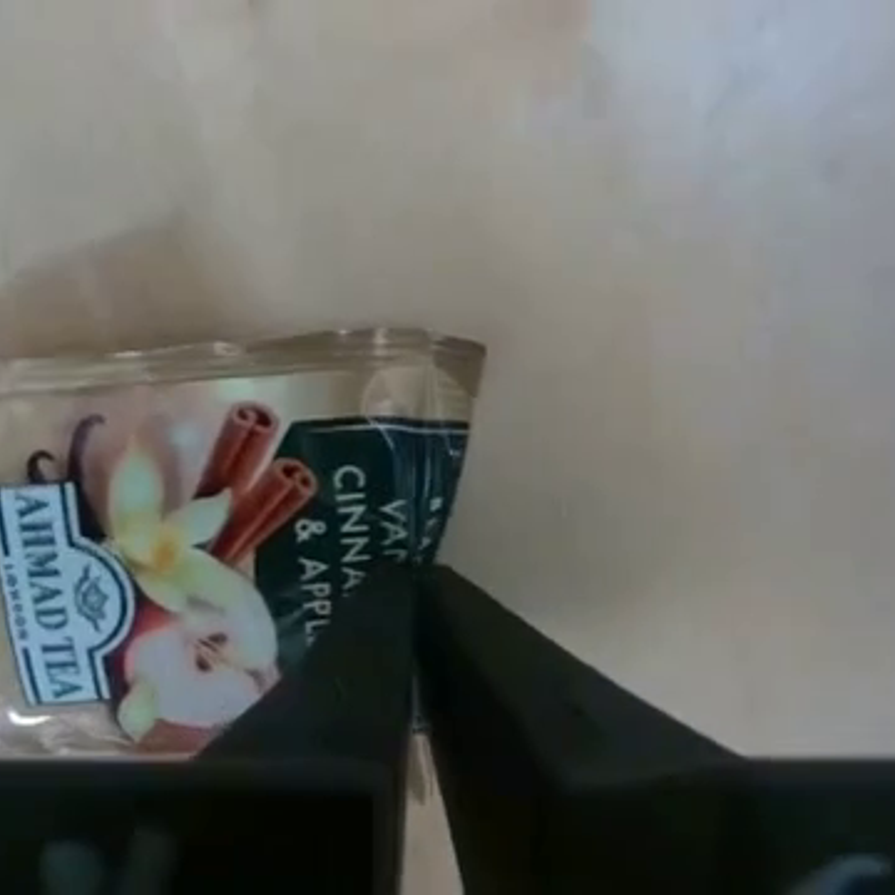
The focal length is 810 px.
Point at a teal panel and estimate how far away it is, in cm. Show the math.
Location: (384, 508)
Edge pixels: (287, 527), (434, 556)
Apparent span = √((434 − 287)² + (556 − 527)²) = 150 px
Physical span ≈ 1.8 cm
Distance = focal length × physical span ÷ apparent span = 810 × 1.8 ÷ 150 = 9.7 cm
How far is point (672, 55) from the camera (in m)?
0.08
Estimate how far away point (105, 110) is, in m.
0.09
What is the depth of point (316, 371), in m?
0.09
